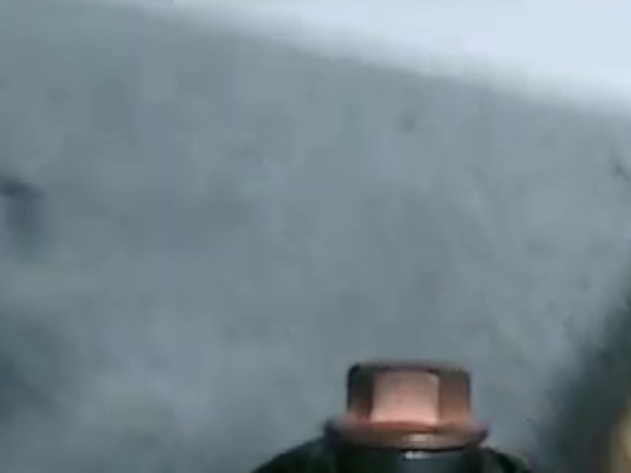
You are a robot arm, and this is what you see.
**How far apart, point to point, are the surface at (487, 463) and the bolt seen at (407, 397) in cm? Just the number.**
1.5

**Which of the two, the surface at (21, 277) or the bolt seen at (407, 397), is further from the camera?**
surface at (21, 277)

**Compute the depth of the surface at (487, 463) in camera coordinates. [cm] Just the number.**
11.8

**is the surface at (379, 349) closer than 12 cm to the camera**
No.

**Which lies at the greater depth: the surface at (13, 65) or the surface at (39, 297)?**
surface at (13, 65)

